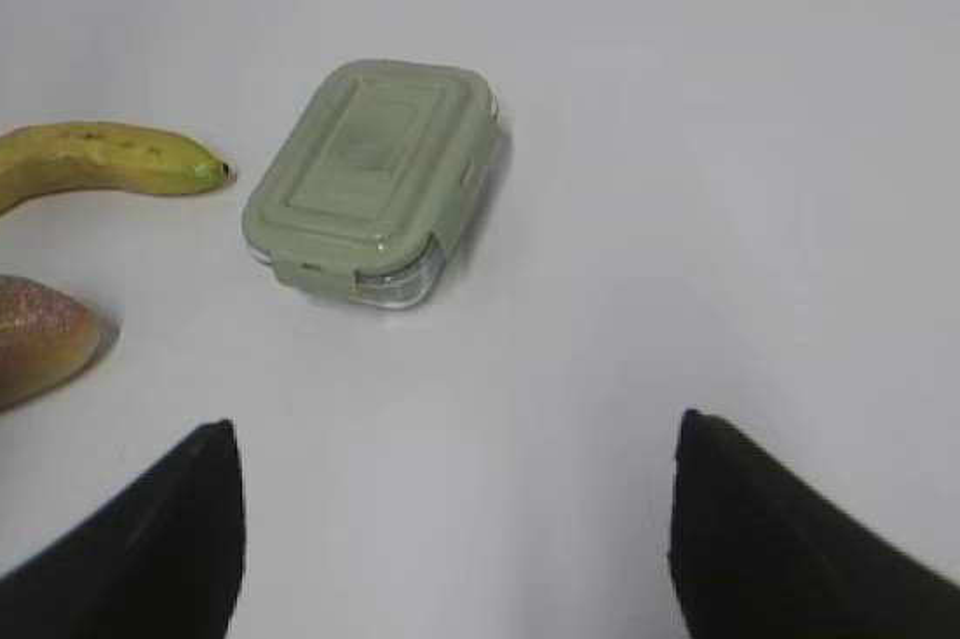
[request] What's the actual width across the lunch box? Roughly is fine. Reply in plain English.
[reply] Roughly 11 centimetres.
[request] Depth check: which is nearer the camera, the banana or the lunch box? Reply in plain English.
[reply] the lunch box
